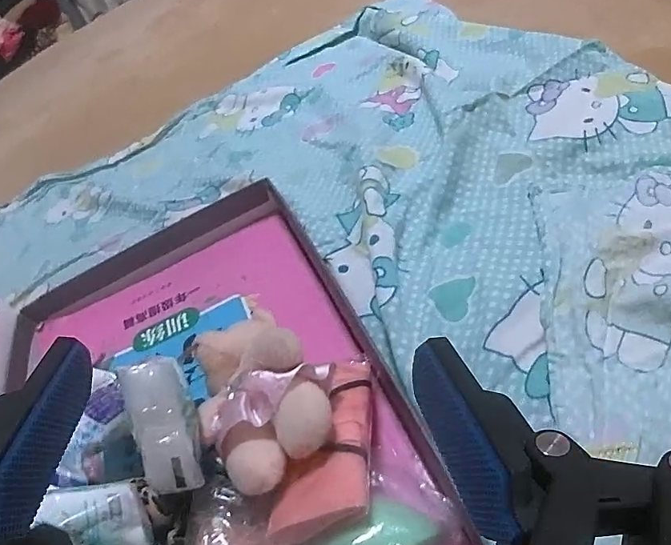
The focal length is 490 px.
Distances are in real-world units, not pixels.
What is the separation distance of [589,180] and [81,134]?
2.179ft

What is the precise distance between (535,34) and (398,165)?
0.195 metres

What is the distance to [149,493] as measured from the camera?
0.568ft

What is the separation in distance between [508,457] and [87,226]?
1.572ft

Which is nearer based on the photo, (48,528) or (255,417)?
(48,528)

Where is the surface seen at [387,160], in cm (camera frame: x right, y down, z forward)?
(3.8, -7.8, 34.2)

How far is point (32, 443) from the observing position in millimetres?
77

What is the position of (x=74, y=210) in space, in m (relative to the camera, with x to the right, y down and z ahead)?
(-0.287, -0.064, 0.491)

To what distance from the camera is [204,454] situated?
18.0 cm

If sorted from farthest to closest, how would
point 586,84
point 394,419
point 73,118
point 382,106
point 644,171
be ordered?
point 73,118 → point 382,106 → point 586,84 → point 644,171 → point 394,419

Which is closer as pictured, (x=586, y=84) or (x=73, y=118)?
(x=586, y=84)

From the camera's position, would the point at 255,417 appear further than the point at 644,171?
No

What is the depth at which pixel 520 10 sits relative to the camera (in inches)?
17.99

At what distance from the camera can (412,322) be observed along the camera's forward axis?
10.01 inches

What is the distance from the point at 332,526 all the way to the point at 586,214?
8.31 inches

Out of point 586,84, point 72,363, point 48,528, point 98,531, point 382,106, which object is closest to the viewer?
point 72,363

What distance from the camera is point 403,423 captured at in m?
0.222

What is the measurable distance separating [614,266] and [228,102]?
0.443m

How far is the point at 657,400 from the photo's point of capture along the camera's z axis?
18.4cm

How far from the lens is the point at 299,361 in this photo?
197 mm

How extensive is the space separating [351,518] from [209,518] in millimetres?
61

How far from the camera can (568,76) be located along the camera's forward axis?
0.337 meters

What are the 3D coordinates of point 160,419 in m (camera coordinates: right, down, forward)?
(-0.063, 0.057, 0.172)
